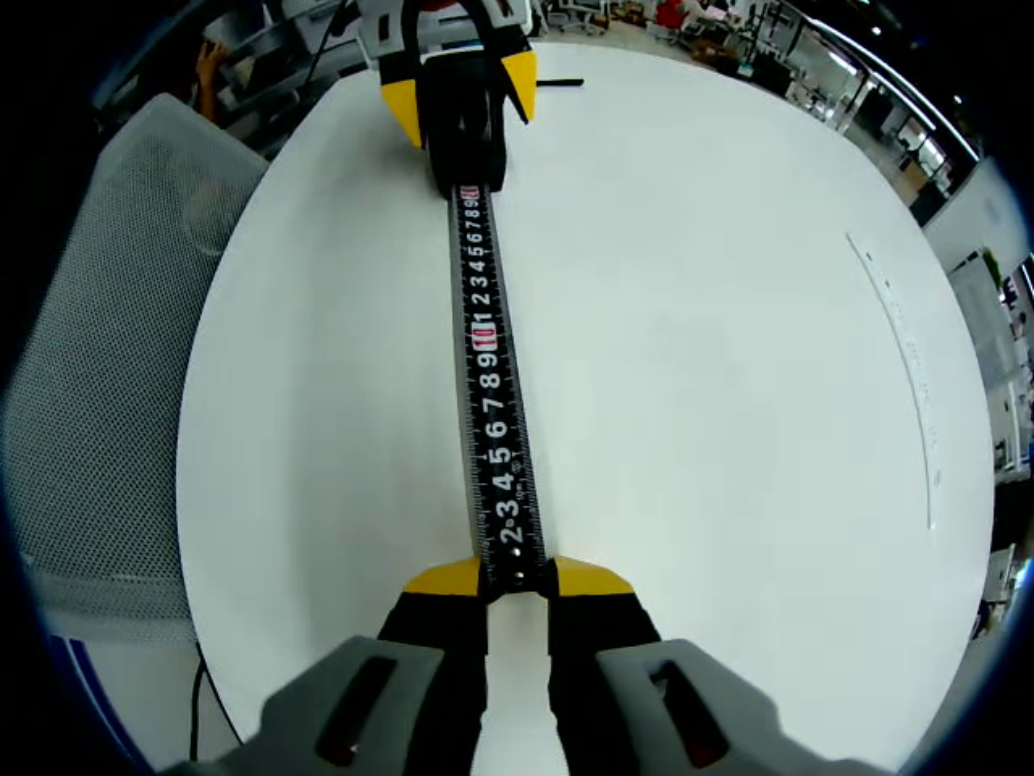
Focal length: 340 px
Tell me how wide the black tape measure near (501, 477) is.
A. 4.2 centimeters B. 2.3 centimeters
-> B
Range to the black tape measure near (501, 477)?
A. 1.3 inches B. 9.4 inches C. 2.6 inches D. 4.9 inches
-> D
